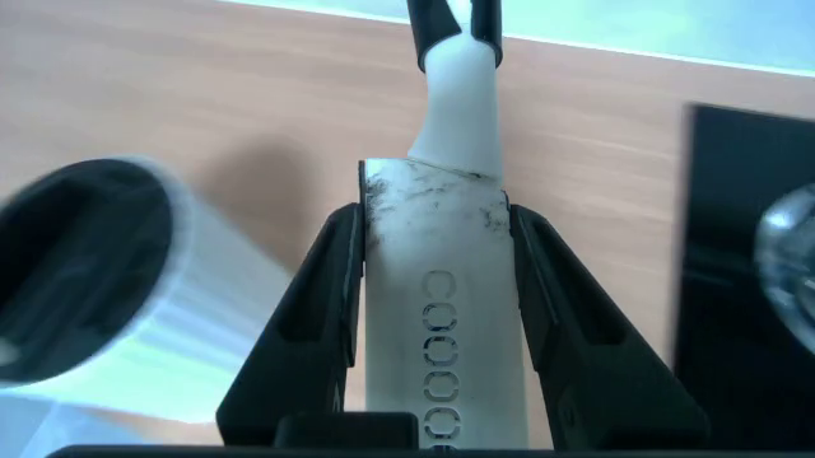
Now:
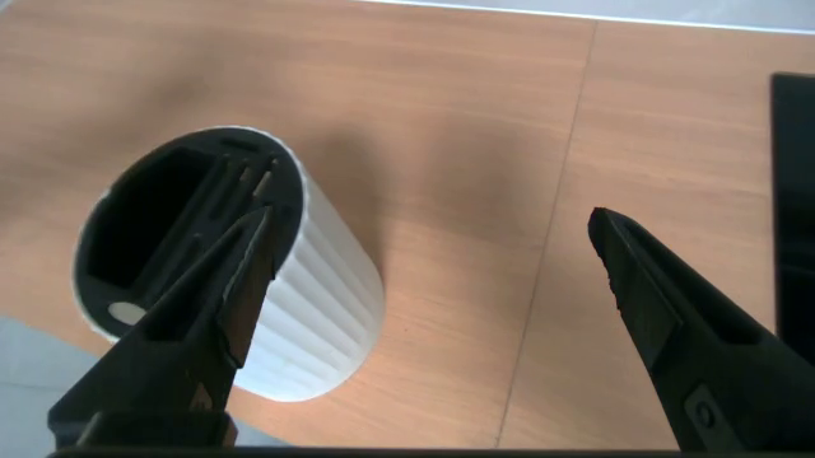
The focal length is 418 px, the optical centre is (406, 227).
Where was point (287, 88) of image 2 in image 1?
[227, 98]
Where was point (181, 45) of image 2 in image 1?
[124, 48]
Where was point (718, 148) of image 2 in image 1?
[639, 175]
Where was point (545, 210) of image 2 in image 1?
hidden
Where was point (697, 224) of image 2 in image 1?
[612, 251]
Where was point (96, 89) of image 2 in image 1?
[32, 91]
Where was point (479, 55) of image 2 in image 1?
[419, 72]
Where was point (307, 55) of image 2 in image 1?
[250, 64]
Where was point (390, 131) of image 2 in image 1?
[325, 147]
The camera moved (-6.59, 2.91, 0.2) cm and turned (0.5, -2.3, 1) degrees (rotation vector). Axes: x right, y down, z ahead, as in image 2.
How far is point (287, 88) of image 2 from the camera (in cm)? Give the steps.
Match in image 1: (227, 98)
Lens distortion: small
With the camera's turn undone = (227, 98) rotated by (-0.5, 2.3, -1) degrees = (245, 107)
Shift in x = 245 - 287 = -42 px
Pixels from centre = 245 - 406 = -161 px
Depth = (focal length * move right - pixels from centre * move ahead) / shift = (418 * (-6.59) - (-161) * 0.2) / (-42) = (-2754.62 - (-32.2)) / (-42) = -2722.42 / (-42) = 64.8 cm
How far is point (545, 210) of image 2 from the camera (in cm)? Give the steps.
Match in image 1: hidden, so can't triangulate
Estimated depth: about 46.6 cm
